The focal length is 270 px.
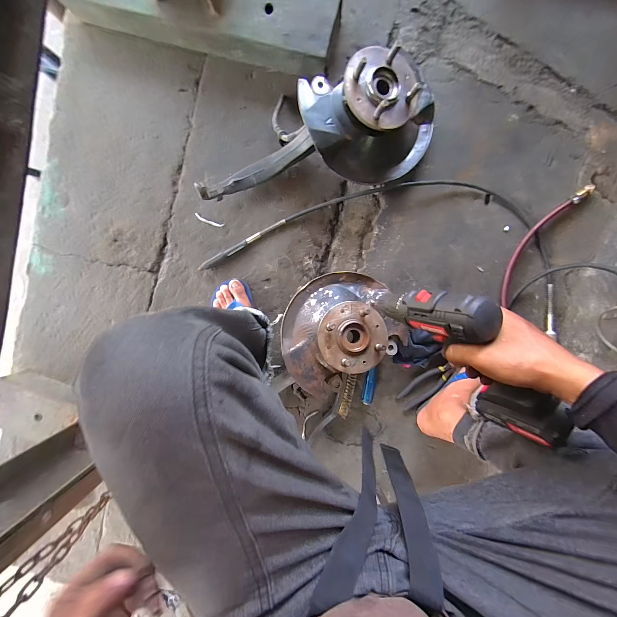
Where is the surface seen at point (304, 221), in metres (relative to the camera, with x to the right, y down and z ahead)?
(-0.010, -0.200, 0.620)

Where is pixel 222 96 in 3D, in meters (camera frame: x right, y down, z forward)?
(-0.193, -0.474, 0.600)

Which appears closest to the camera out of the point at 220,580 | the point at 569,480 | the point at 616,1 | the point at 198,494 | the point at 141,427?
the point at 141,427

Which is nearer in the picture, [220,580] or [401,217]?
[220,580]

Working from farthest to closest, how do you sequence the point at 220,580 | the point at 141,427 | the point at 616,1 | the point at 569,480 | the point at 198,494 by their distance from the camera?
the point at 616,1 → the point at 569,480 → the point at 220,580 → the point at 198,494 → the point at 141,427

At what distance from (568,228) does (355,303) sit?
49.5cm

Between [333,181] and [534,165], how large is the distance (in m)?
0.42

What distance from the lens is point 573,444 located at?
32.2 cm

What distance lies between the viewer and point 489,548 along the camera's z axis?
28.3 centimetres

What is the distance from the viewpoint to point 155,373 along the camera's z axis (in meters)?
0.17

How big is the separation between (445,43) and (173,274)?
756mm

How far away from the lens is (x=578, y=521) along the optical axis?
10.18 inches

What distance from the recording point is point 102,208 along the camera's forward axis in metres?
0.65

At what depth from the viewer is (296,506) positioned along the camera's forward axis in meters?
0.26

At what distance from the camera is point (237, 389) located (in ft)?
0.68

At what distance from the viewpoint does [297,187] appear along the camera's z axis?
0.62 m

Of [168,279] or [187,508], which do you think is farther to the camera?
[168,279]

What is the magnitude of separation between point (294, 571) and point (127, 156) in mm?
818

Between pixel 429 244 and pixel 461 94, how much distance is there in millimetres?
301

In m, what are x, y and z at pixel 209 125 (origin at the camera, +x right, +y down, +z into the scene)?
(-0.223, -0.413, 0.608)

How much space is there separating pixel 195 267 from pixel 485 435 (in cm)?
67.8

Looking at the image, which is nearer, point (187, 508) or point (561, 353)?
point (187, 508)

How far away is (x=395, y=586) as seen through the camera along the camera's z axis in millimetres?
254
